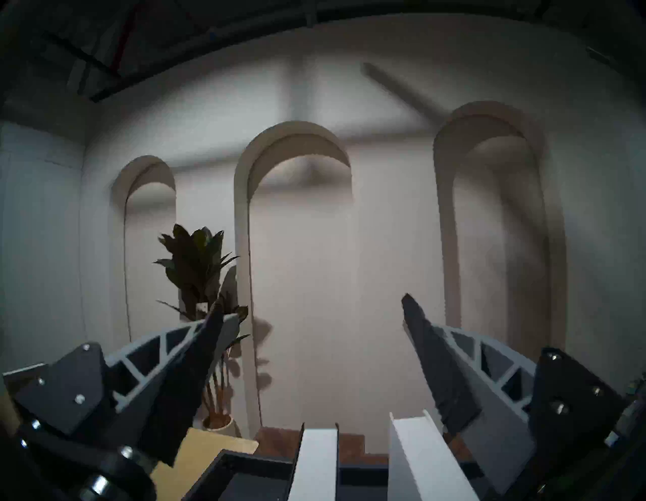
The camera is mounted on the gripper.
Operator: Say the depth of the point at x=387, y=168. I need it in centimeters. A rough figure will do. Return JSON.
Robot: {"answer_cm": 145}
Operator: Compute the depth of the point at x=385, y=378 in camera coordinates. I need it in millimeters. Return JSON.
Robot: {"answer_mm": 1414}
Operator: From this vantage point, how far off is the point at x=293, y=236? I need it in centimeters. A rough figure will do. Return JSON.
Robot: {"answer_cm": 175}
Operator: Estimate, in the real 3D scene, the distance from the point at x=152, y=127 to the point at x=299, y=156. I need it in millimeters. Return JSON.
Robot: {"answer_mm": 1283}
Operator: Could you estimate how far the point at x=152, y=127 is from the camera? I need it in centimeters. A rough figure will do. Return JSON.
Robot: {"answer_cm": 181}
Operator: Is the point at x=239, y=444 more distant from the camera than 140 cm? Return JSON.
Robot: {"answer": false}
